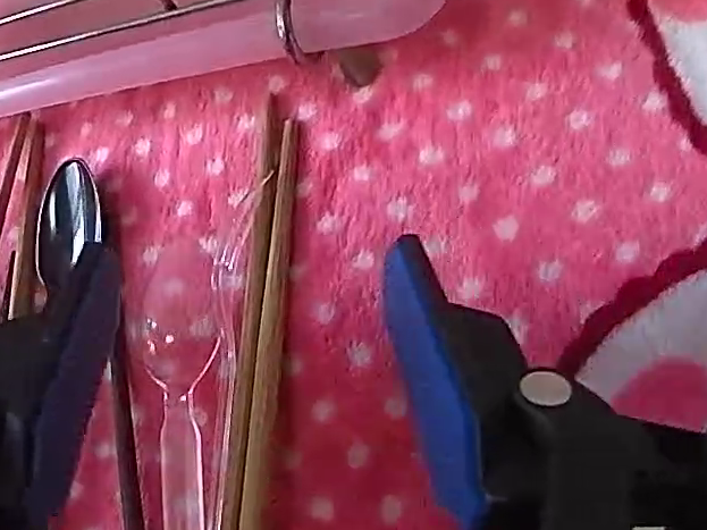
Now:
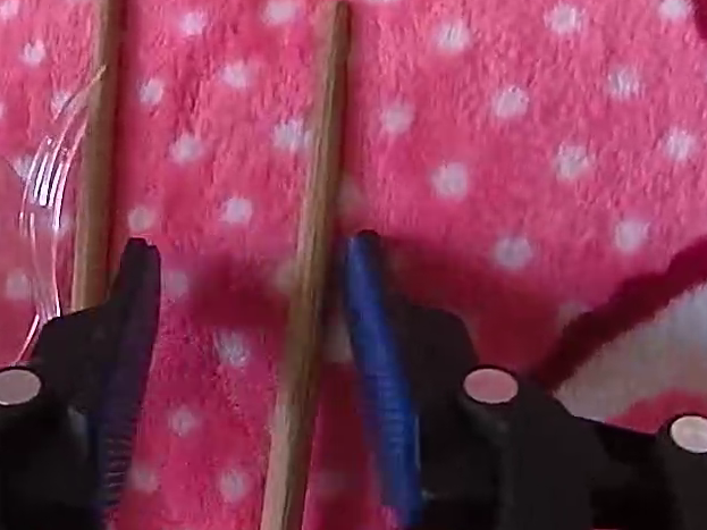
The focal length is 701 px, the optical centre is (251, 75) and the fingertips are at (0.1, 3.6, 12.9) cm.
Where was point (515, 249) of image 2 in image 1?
[550, 269]
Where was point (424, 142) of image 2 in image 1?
[488, 205]
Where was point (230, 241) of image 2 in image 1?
[360, 282]
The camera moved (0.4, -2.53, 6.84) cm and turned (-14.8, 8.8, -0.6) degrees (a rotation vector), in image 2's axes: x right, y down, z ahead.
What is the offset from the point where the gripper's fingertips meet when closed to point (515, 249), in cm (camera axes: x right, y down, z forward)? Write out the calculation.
Same point in image 1: (550, 269)
Lens distortion: noticeable, but triangulation still works here
Corrected for the turn = (550, 269) rotated by (14.8, -8.8, 0.6) degrees = (420, 80)
Shift in y = 80 − 249 = -169 px
Pixels from centre = 80 − 75 = 5 px
Depth = (focal length × move down − pixels from centre × move ahead) ÷ shift = (701 × (-2.53) − 5 × 6.84) ÷ (-169) = (-1773.53 − 34.2) ÷ (-169) = -1807.73 ÷ (-169) = 10.7 cm
Right of the camera ≈ 4.3 cm
Down from the camera ≈ 2.9 cm
Offset = (right, down, depth) − fingertips = (4.3, 2.9, 10.7) − (0.1, 3.6, 12.9) = (4.2, -0.7, -2.2) cm
Between the fingers? maybe
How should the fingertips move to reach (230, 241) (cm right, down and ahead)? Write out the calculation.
Same point in image 1: (360, 282)
Lens distortion: small
Corrected for the turn = (360, 282) rotated by (14.8, -8.8, 0.6) degrees = (248, 94)
Shift in y = 94 − 241 = -147 px
Pixels from centre = 94 − 75 = 19 px
Depth = (focal length × move down − pixels from centre × move ahead) ÷ shift = (701 × (-2.53) − 19 × 6.84) ÷ (-147) = (-1773.53 − 129.96) ÷ (-147) = -1903.49 ÷ (-147) = 12.9 cm
Right of the camera = (x − centre x) × depth ÷ focal length = (230 − 251) × 12.9 ÷ 701 = -0.4 cm
Down from the camera = (y − centre y) × depth ÷ focal length = (241 − 75) × 12.9 ÷ 701 = 3.1 cm
Offset = (right, down, depth) − fingertips = (-0.4, 3.1, 12.9) − (0.1, 3.6, 12.9) = (-0.5, -0.5, 0.0) cm
Between the fingers? yes
